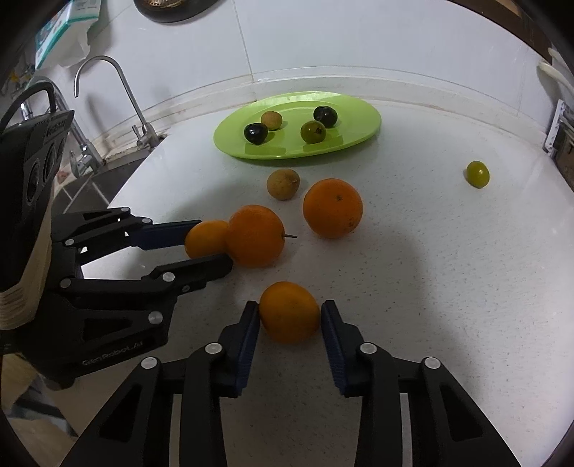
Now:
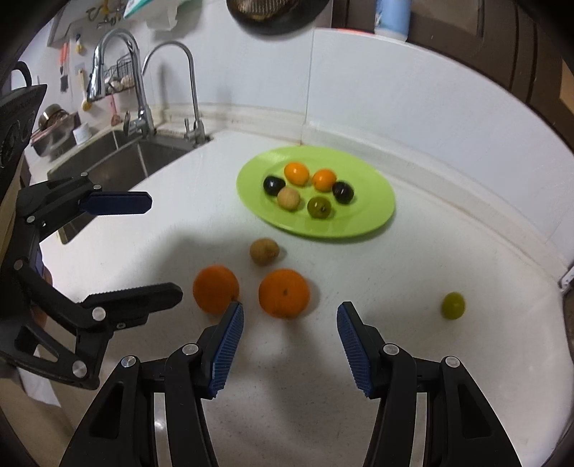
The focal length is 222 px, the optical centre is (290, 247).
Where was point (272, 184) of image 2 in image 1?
[253, 132]
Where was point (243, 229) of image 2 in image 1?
[245, 180]
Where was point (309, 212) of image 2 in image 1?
[304, 139]
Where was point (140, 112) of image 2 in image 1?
[83, 149]
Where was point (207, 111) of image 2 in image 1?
[150, 116]
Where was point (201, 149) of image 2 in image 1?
[159, 147]
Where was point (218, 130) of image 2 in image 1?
[168, 127]
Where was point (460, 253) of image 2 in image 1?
[453, 137]
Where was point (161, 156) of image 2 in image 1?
[118, 178]
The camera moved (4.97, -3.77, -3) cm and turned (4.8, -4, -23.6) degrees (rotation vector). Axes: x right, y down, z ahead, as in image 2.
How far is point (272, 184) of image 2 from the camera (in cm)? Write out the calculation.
In image 1: (253, 132)
Lens distortion: too large to triangulate
Depth by eye ≈ 26.9 cm
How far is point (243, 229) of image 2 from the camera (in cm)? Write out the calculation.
In image 1: (245, 180)
Lens distortion: small
With the camera's turn undone = (245, 180) rotated by (-4.8, 4, 23.6) degrees = (287, 191)
Shift in x = 287 - 243 = 44 px
Pixels from centre = 287 - 290 = -3 px
Depth = (focal length × move right - pixels from centre × move ahead) / shift = (222 × 4.97 - (-3) × (-3)) / 44 = (1103.34 - 9) / 44 = 1094.34 / 44 = 24.9 cm
